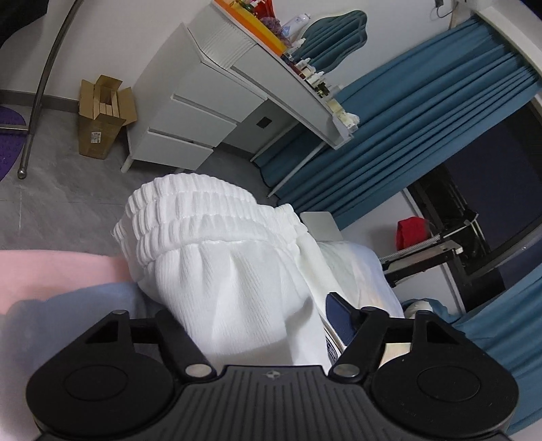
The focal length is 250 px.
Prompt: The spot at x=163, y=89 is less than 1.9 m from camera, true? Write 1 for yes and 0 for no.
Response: 1

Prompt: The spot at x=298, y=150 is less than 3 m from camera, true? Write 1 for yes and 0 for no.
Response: 1

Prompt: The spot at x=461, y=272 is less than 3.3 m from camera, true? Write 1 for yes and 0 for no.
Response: 1

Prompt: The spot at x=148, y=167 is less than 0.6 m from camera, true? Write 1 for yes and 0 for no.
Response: 0

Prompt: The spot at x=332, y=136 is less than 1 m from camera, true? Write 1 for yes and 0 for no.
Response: 0

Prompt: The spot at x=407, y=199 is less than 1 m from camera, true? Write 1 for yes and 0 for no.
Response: 0

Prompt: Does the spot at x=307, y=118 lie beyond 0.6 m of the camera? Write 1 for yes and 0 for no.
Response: 1

